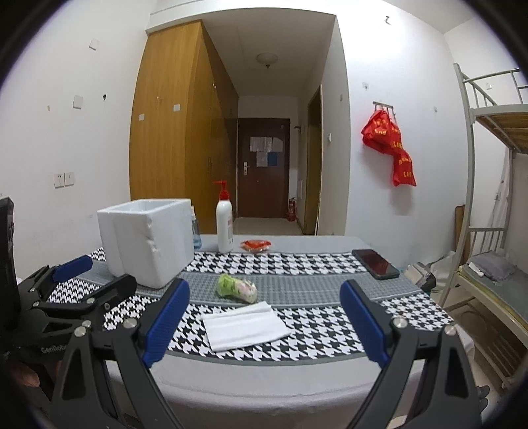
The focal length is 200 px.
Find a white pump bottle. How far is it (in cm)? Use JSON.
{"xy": [224, 228], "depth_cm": 54.7}
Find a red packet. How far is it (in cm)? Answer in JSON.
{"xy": [256, 245], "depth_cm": 57.5}
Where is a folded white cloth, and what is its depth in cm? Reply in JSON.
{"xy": [243, 325], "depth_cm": 28.2}
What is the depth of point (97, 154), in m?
1.05
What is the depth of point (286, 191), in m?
4.07
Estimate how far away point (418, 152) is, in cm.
128.4
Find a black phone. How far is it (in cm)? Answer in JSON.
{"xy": [375, 263], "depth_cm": 46.4}
